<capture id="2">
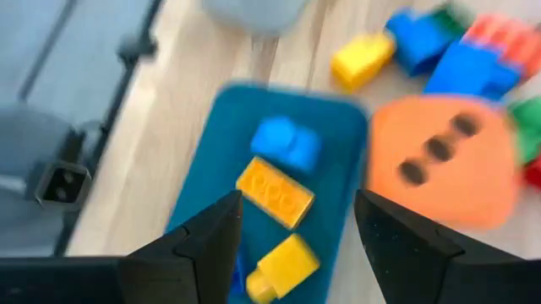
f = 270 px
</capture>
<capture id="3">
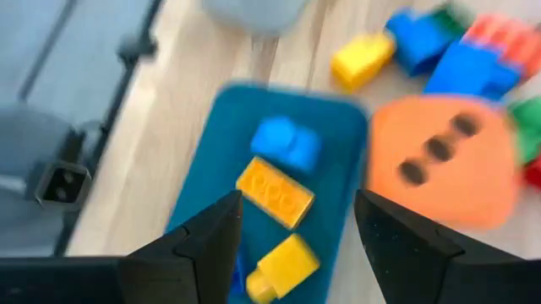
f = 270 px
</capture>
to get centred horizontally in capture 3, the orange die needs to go left.
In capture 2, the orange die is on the right.
